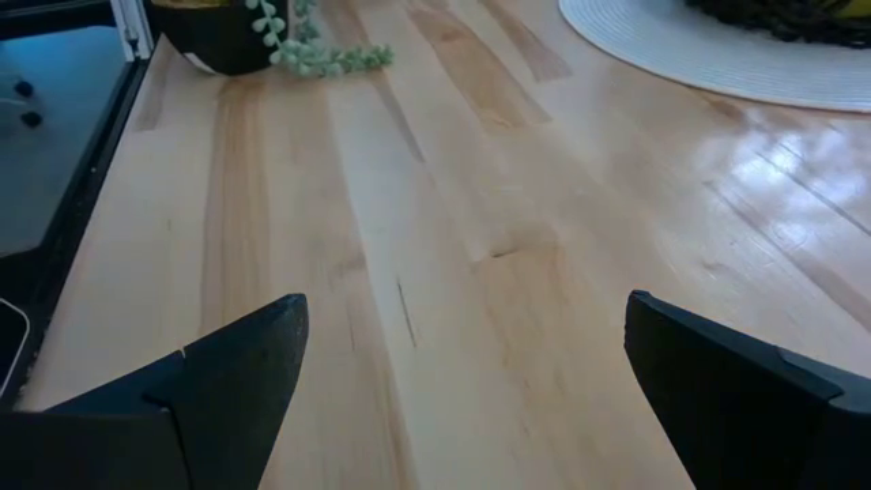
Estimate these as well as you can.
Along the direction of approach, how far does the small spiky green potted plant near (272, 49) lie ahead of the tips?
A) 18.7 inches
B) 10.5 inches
B
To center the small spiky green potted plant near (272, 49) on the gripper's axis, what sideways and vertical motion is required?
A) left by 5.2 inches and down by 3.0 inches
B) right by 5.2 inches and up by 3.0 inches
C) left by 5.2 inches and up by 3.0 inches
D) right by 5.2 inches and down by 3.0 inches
C
